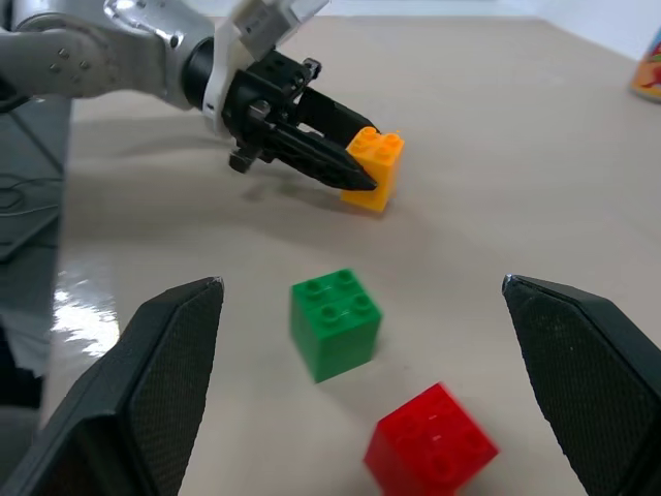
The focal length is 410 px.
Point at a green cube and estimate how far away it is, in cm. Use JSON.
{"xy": [333, 321], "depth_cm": 16.2}
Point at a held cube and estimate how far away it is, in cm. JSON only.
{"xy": [372, 167], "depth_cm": 25.7}
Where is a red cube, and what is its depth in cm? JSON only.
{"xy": [432, 441], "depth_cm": 13.0}
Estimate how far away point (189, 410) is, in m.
0.076
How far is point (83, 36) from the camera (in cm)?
22.3
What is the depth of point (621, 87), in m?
0.525
